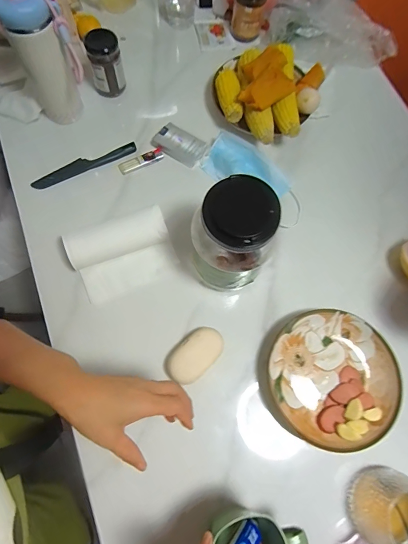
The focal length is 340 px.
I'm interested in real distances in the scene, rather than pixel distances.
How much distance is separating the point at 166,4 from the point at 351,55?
0.414 metres

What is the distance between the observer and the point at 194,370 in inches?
20.11

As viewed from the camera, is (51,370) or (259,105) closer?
(51,370)

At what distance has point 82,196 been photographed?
626mm

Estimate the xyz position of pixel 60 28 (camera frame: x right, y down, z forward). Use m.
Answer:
(-0.211, -0.358, 0.504)

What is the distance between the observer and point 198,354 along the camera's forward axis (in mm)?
514

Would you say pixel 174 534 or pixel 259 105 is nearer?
pixel 174 534

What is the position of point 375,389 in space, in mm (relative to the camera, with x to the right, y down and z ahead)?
(263, 180, 526)

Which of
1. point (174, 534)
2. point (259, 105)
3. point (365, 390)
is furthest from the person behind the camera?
point (259, 105)

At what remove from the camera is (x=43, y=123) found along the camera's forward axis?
653mm

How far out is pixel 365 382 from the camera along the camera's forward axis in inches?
20.73

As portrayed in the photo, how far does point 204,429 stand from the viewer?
504 mm

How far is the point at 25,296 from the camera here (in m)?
0.845

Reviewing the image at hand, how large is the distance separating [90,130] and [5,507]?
588 millimetres

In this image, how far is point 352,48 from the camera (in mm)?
700

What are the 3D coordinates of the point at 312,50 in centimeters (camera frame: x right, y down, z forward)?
(22.8, -46.7, 72.1)

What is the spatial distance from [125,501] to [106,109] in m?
0.668

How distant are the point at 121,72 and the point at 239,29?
0.277 m

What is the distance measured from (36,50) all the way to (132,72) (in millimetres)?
220

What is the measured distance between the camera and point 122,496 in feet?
1.553

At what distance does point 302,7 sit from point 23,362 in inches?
32.11

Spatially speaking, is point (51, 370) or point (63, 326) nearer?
point (51, 370)

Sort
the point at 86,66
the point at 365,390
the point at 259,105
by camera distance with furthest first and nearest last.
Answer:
the point at 86,66 > the point at 259,105 > the point at 365,390
